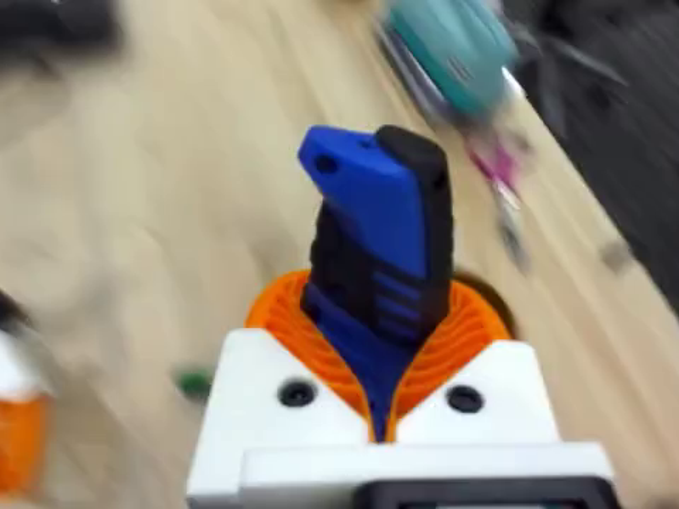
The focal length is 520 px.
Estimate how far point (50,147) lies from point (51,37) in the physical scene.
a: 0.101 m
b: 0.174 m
b
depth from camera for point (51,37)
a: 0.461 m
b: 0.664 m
b
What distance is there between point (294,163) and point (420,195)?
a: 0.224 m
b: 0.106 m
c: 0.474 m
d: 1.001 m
c
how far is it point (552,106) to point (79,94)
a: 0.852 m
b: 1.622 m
b
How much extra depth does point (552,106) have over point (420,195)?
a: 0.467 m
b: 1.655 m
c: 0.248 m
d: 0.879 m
b
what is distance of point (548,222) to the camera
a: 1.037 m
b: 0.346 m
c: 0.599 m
c
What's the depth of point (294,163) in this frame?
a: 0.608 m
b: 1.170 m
a
